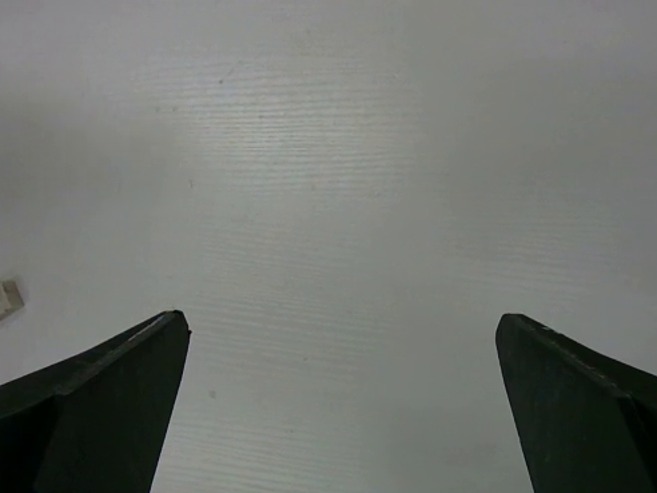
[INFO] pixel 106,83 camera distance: 36 centimetres
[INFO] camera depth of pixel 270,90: 33 centimetres
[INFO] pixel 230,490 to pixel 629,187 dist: 28 centimetres
